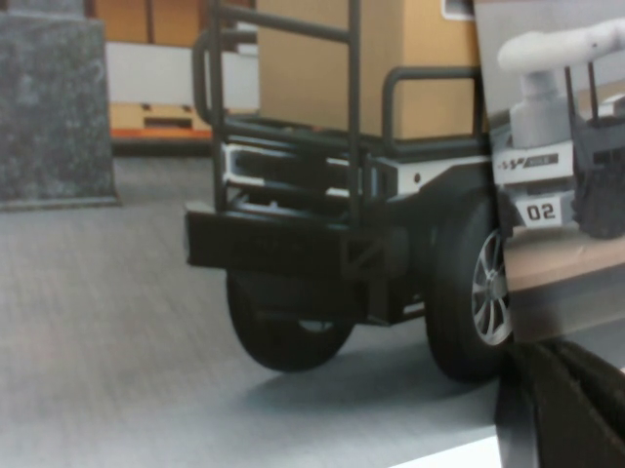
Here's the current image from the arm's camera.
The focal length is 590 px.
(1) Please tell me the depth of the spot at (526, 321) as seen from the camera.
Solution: 0.127 m
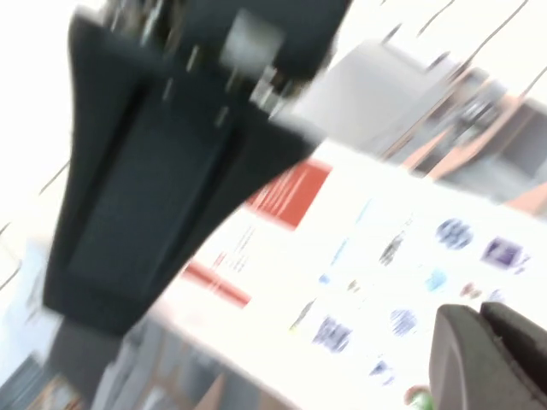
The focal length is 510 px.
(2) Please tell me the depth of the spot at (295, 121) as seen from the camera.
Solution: 0.359 m
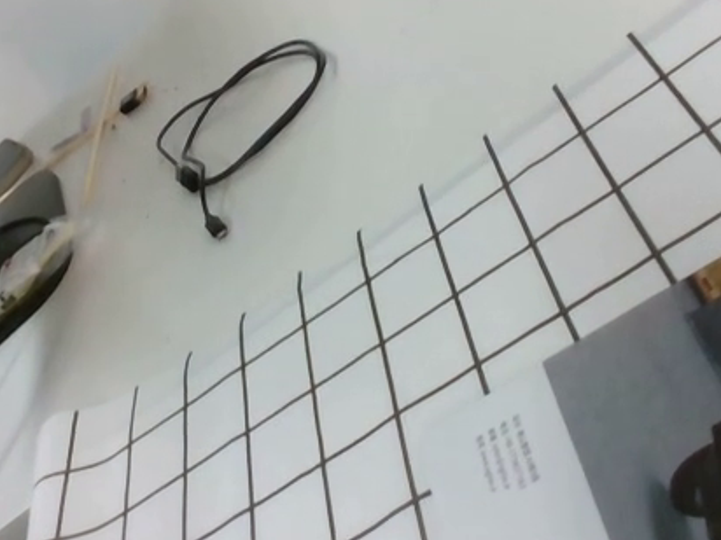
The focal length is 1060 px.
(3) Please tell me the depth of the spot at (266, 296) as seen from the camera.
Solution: 0.559 m
